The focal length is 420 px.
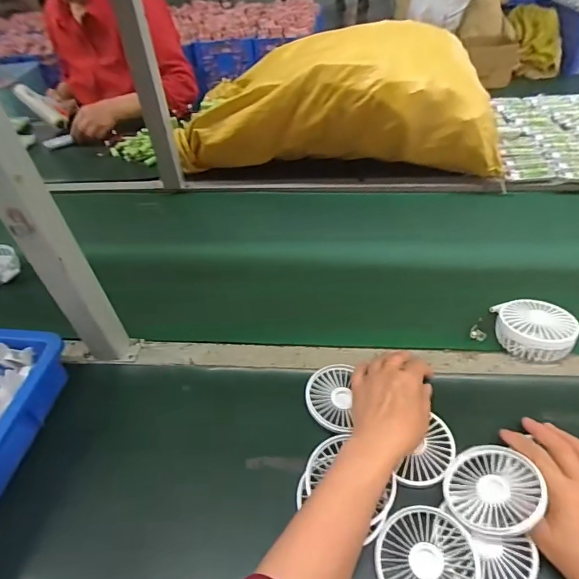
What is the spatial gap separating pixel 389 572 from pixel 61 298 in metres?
0.452

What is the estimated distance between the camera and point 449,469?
0.438 meters

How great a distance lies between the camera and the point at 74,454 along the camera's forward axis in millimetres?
528

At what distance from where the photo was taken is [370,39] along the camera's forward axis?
0.881 metres

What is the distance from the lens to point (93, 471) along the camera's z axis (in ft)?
1.784

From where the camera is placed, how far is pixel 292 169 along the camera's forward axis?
944mm

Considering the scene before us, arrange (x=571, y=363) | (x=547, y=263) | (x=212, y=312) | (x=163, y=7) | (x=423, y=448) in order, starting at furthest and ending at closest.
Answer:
(x=163, y=7) → (x=547, y=263) → (x=212, y=312) → (x=571, y=363) → (x=423, y=448)

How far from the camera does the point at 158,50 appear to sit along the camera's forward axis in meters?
1.133

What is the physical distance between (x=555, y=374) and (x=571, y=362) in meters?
0.031

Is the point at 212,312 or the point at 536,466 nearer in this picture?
the point at 536,466

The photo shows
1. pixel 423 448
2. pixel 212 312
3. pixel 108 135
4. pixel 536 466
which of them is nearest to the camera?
pixel 536 466

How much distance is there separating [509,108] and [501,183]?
14.11 inches

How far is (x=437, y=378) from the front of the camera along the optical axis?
0.501 m

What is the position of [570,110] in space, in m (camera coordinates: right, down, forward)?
(0.672, -0.428, 1.011)

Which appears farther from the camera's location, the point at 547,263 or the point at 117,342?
the point at 547,263

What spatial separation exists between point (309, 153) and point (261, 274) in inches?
10.99

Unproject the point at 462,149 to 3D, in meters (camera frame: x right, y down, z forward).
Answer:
(0.327, -0.265, 0.800)

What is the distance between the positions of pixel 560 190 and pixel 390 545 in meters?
0.718

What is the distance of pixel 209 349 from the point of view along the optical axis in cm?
56.6

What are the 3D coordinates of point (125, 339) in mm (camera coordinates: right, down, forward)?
(-224, 68, 576)

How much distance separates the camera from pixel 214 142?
841 mm

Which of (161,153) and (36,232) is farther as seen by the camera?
(161,153)

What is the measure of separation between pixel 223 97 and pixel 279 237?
478 mm
